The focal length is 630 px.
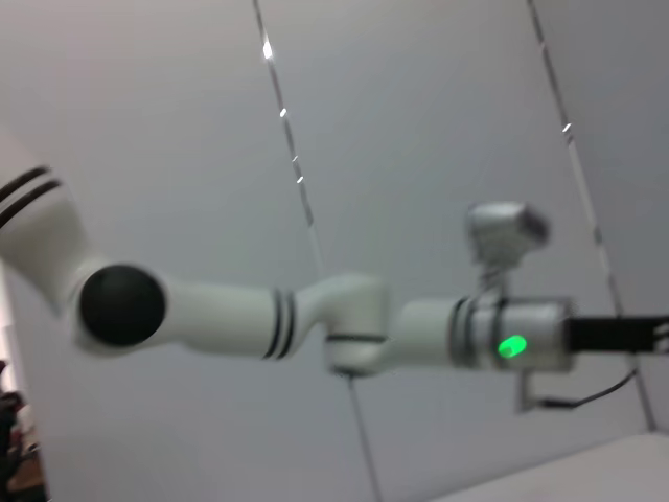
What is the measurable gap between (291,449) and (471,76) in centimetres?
60.1

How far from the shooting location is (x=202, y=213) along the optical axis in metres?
0.894

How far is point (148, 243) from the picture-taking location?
2.887ft

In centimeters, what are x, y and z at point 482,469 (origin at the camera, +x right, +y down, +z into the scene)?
(20.2, 31.0, 91.4)

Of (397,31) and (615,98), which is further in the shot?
(397,31)

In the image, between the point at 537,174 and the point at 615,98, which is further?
the point at 537,174

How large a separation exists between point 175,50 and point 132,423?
1.712 ft

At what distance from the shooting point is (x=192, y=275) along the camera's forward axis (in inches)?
34.88

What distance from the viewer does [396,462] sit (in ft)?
2.953

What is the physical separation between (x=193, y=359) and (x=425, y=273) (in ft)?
1.153

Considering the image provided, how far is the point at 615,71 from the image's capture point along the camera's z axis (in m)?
0.809

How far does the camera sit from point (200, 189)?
2.942 ft

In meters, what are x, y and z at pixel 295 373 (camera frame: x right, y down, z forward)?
(-0.065, 0.172, 0.895)

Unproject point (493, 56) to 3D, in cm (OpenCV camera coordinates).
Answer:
(22.8, -29.3, 95.3)

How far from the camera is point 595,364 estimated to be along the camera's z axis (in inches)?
37.18

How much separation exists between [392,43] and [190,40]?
29.3cm

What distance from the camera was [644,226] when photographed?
82.8 centimetres

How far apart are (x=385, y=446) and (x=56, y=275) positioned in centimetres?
56.4

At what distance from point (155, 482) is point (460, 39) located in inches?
30.05

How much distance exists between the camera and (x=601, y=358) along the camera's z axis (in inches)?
37.27
